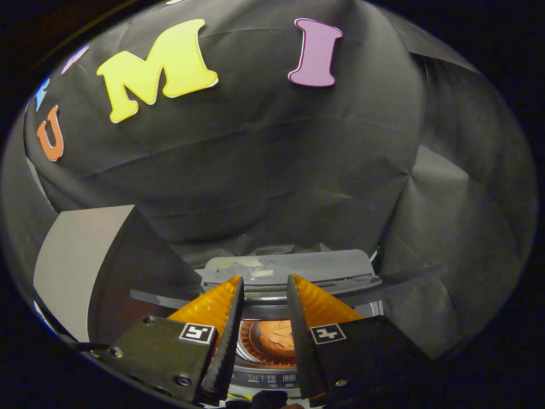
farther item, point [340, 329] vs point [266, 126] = point [266, 126]
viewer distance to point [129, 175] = 52 cm
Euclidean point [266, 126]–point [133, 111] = 42 cm
